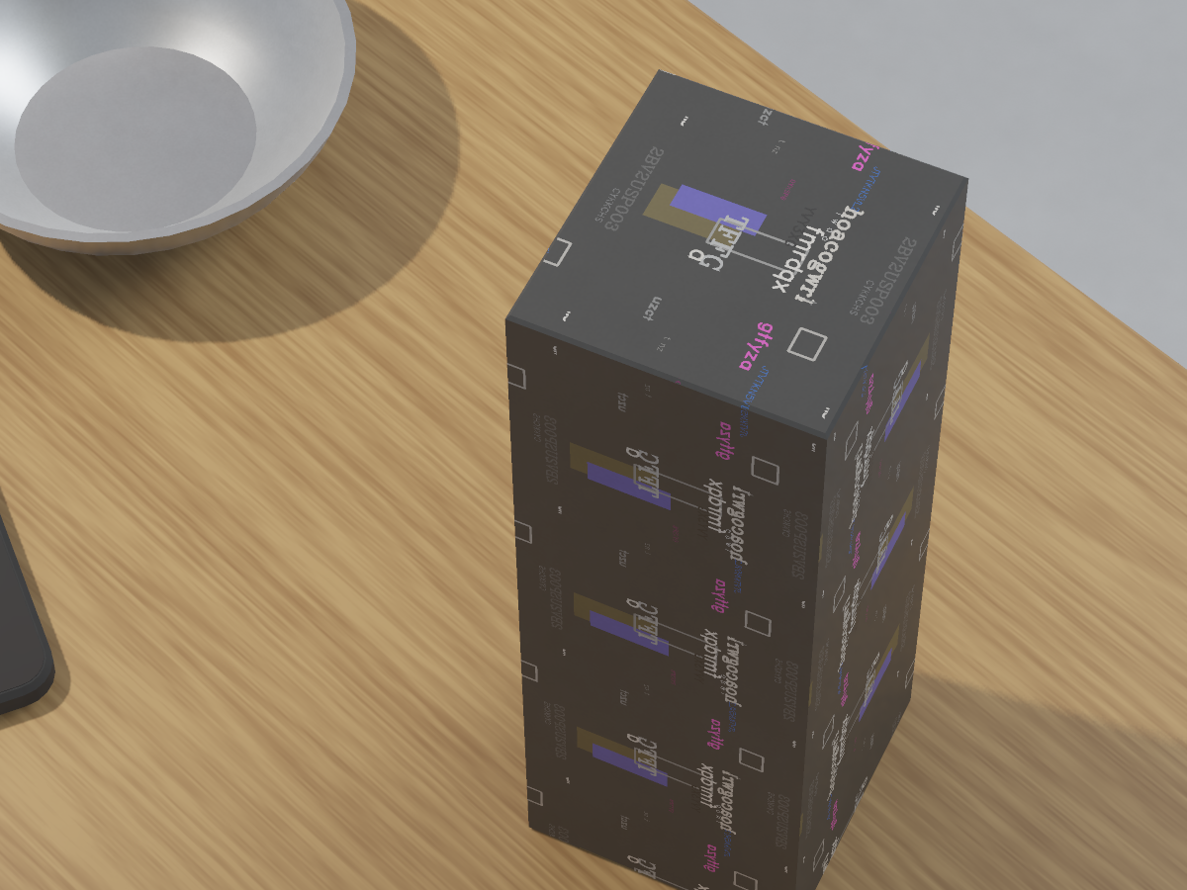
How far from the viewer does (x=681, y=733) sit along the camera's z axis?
2.772 ft

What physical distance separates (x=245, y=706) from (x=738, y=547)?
0.202 m

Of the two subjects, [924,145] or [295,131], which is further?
[924,145]

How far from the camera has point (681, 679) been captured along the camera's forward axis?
0.827 m

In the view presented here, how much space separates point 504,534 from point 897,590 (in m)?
0.138

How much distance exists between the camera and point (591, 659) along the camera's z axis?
32.97 inches

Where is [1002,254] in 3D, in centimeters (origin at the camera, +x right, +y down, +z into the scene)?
(11.0, -5.1, 101.5)

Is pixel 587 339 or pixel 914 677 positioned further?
pixel 914 677

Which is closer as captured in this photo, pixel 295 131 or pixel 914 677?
pixel 914 677

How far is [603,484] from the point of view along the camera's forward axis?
78.0 cm

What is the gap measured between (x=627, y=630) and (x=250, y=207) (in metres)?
0.215

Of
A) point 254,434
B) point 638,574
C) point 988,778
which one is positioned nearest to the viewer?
point 638,574

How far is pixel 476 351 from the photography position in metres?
0.998

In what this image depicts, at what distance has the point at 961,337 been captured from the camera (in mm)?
999

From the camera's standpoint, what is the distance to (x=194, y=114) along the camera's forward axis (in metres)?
1.042

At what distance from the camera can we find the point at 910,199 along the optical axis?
76.5 cm

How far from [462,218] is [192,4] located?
0.336ft

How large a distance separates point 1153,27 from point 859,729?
1.163 meters

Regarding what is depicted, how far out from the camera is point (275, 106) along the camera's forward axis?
3.404 ft

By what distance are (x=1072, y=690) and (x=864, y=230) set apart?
0.213 m

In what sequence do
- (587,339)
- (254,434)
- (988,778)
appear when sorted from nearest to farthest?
(587,339) < (988,778) < (254,434)

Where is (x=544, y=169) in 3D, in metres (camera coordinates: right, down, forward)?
(-0.013, -0.075, 1.034)

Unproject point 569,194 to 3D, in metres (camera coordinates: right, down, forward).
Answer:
(-0.007, -0.068, 1.029)
